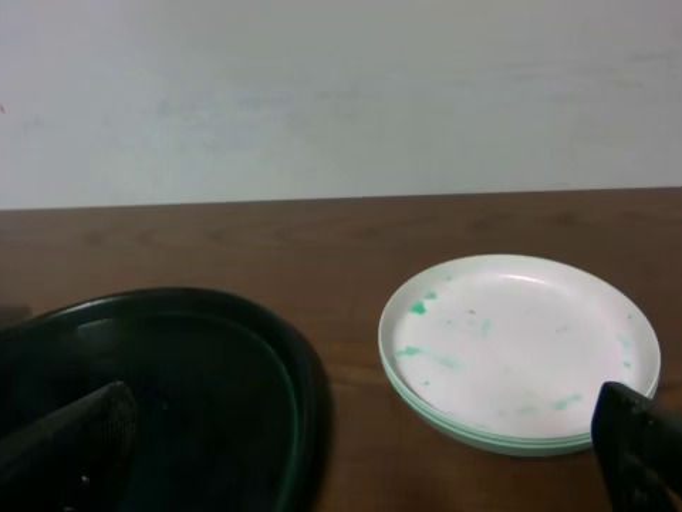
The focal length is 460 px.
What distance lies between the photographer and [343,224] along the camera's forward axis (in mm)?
563

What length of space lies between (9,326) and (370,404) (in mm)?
383

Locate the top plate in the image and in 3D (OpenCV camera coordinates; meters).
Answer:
(519, 346), at (0.128, 0.065, 0.325)

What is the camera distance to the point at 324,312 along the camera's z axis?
413mm

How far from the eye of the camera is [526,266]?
0.380m

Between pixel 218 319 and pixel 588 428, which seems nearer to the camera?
pixel 588 428

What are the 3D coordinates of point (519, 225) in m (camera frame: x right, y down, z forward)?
(0.196, -0.034, 0.499)

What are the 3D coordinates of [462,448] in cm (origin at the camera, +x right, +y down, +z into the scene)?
(7.3, 11.6, 27.4)

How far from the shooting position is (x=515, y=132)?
1.770ft

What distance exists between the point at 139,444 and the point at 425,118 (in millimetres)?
447

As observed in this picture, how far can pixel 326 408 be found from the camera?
12.50 inches

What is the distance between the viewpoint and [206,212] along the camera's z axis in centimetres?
65.4

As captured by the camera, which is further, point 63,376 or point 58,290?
point 58,290

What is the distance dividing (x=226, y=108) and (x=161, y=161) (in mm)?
138

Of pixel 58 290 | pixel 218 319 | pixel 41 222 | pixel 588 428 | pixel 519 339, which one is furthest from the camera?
pixel 41 222

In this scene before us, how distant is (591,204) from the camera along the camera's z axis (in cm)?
51.8

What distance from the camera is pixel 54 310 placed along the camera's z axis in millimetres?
437

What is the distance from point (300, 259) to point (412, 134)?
214 millimetres
